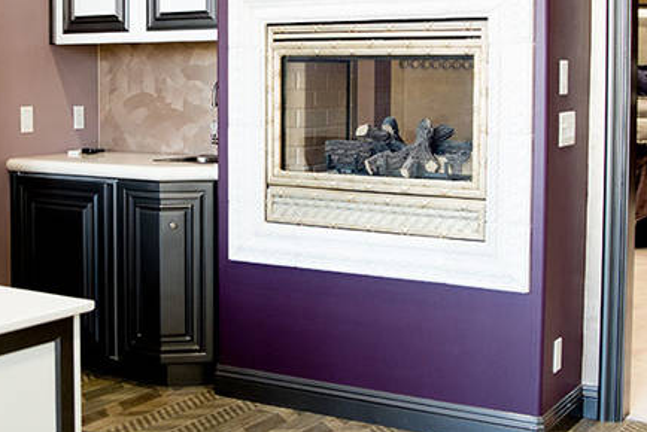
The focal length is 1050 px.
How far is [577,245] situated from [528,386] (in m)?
0.59

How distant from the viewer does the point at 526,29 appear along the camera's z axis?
3.20 metres

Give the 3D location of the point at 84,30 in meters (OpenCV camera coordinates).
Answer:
(-1.03, -0.80, 4.39)

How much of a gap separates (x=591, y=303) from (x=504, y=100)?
0.91 m

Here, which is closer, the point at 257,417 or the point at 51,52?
the point at 257,417

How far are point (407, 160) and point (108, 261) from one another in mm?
1277

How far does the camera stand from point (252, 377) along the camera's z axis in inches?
150

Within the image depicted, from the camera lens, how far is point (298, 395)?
372cm

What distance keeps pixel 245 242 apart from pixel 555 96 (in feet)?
3.86

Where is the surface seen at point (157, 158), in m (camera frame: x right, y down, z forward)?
(-0.70, -0.24, 4.38)

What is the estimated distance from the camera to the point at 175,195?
3867 mm

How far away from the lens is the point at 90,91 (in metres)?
4.78

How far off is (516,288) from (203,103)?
177 cm

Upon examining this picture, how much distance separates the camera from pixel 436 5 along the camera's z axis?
130 inches

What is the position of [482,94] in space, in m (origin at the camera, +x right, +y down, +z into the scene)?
(0.49, -0.38, 3.30)

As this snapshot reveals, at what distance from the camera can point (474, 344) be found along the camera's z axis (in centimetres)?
343

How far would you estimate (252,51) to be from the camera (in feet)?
11.9

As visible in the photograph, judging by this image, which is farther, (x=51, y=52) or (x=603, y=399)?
(x=51, y=52)

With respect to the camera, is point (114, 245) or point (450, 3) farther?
point (114, 245)

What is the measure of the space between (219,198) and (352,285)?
1.99ft

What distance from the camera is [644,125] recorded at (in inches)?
321
